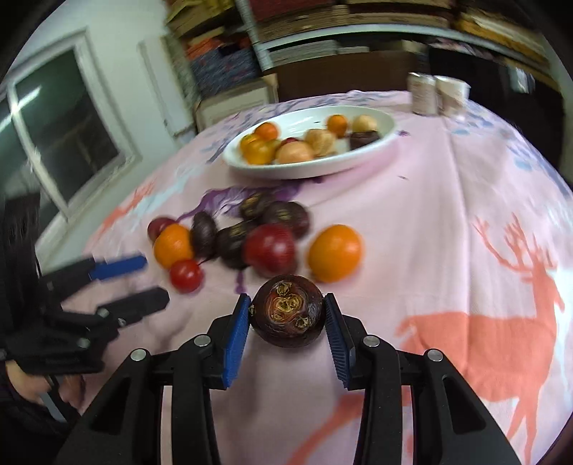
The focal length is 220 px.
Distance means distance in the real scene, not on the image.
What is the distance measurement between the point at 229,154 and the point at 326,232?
0.714 feet

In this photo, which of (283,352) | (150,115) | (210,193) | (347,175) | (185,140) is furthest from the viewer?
(185,140)

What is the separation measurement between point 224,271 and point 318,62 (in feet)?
4.091

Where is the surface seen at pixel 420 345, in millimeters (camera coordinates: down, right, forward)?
(57, 75, 99)

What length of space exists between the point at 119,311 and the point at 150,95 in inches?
61.72

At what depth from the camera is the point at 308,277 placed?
15.7 centimetres

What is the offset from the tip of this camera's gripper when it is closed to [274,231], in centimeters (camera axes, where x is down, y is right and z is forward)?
(-4.5, -1.0, 2.2)

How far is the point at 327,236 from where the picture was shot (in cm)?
14.0

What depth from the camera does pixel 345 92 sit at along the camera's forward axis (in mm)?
956

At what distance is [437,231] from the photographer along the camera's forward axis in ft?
0.482

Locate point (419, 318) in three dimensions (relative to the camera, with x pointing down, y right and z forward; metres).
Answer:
(0.045, 0.079, 0.110)

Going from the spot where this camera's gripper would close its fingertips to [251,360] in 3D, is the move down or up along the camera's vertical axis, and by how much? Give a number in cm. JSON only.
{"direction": "down", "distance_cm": 3.6}

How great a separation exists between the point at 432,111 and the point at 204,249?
47.6 centimetres

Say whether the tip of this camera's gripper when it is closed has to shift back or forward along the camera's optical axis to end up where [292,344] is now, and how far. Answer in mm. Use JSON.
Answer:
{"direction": "back", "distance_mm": 26}

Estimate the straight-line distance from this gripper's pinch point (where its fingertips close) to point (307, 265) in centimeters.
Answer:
3.1

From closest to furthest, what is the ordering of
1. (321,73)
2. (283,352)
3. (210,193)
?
1. (283,352)
2. (210,193)
3. (321,73)

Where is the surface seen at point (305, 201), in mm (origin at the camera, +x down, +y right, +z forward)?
(-42, 18, 218)

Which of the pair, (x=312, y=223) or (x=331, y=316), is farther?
(x=312, y=223)

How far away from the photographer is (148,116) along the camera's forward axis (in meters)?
1.036

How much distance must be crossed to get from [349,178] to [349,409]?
21.4 centimetres

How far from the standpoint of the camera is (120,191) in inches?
39.63

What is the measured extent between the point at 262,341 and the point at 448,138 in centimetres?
36.5

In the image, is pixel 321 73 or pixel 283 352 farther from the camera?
pixel 321 73

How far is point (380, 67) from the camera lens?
0.778 m

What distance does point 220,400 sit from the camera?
106 millimetres

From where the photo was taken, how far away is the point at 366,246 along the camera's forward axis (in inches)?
6.35

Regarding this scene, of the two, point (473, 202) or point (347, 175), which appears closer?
point (473, 202)
